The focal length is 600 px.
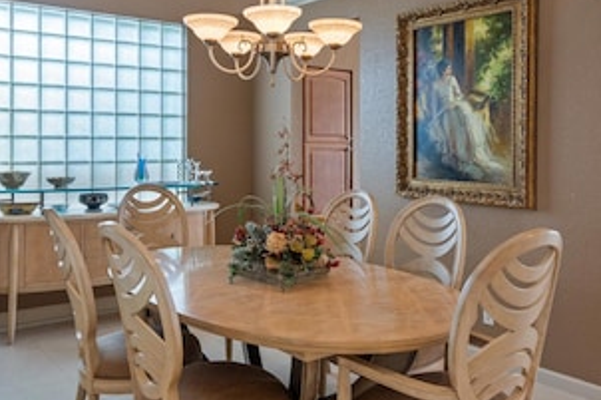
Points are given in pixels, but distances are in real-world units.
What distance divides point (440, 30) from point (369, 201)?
50.3 inches

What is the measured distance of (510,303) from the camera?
64.8 inches

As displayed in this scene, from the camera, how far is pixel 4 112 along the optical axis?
4.25 m

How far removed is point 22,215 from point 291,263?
7.69 feet

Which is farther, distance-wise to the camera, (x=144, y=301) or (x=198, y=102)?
(x=198, y=102)

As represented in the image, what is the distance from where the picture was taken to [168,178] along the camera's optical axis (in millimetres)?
5016

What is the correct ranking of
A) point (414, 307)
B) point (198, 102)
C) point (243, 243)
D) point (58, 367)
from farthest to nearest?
point (198, 102)
point (58, 367)
point (243, 243)
point (414, 307)

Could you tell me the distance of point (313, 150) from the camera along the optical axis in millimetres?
5161

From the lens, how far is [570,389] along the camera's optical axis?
3195 mm

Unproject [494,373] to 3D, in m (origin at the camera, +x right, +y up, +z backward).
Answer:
(0.54, -0.48, -1.70)

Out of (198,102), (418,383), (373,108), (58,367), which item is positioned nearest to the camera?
(418,383)

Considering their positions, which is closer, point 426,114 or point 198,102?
point 426,114

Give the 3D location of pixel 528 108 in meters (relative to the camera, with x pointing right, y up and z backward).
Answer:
(1.25, 0.51, -3.23)

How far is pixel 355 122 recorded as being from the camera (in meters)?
5.44

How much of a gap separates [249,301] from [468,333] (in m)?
0.81

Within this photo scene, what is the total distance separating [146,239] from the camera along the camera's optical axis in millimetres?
3497

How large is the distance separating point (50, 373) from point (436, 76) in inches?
114

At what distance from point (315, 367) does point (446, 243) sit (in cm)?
99

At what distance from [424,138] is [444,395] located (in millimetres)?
2408

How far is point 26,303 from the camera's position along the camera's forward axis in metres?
4.36

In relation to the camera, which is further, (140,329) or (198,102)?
(198,102)

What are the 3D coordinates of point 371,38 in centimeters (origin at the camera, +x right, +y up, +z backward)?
(51, 116, -420)

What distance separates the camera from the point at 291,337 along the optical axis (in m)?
1.78
